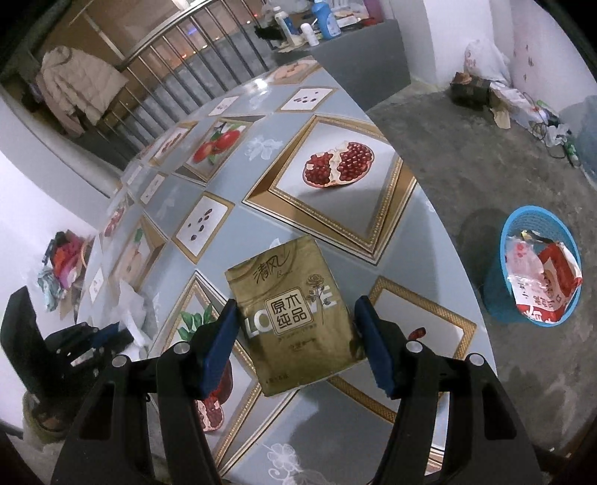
(1) Between the flat gold tissue packet near (295, 313) and the metal railing near (187, 63), which is further from where the shot was taken?
Solution: the metal railing
(2) Find the real distance, not the image one, between the point at (438, 204) and the flat gold tissue packet near (295, 313).
Solution: 27.0 inches
(3) Can you tell how far the point at (438, 204) is from the camera?
Solution: 23.8 inches
(4) From the camera's point of view, which is nearer: the table near (336, 231) or the point at (151, 369)?
Solution: the point at (151, 369)
(5) Would you say the point at (397, 150) sits under 10 inches away from the camera?
Solution: no
